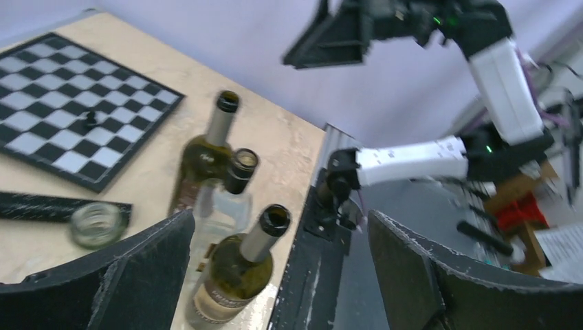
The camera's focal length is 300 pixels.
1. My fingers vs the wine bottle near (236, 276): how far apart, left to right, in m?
0.05 to the left
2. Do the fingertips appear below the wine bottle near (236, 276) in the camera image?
no
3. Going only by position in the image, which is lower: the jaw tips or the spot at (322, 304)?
the spot at (322, 304)
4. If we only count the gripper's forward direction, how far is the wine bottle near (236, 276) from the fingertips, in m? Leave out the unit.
0.04
